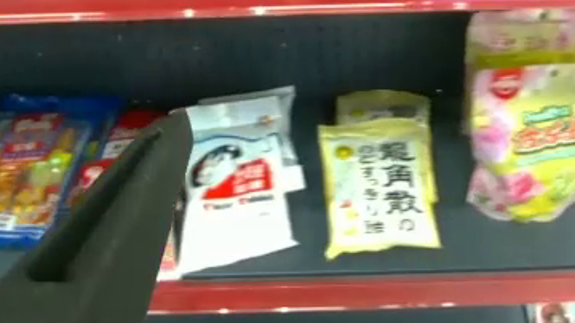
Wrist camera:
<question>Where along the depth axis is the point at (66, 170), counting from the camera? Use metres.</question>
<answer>That's 0.729 metres.</answer>
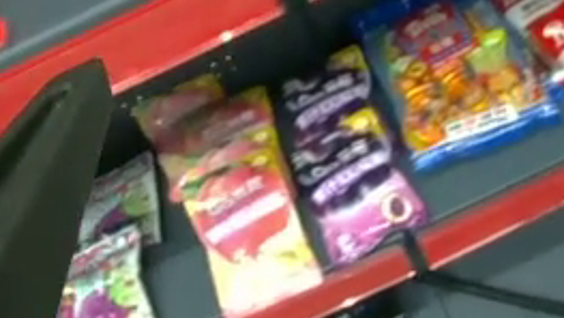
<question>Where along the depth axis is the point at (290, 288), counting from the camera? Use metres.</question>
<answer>That's 0.751 metres.</answer>
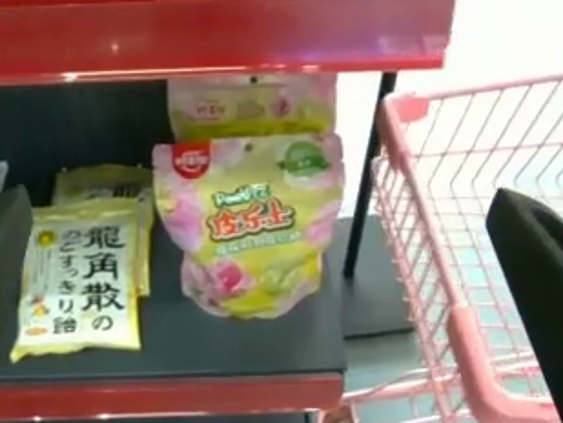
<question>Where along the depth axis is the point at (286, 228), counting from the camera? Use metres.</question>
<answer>That's 0.568 metres.</answer>
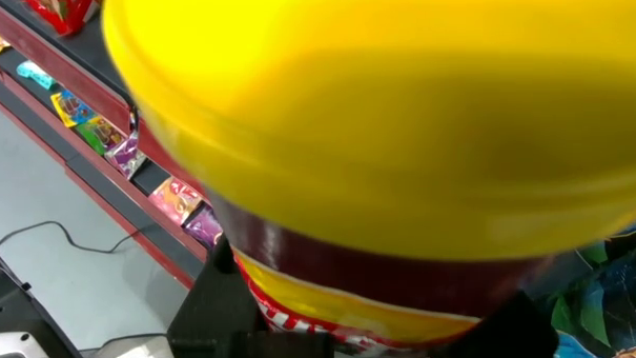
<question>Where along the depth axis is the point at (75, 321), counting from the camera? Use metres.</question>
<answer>That's 1.102 metres.</answer>
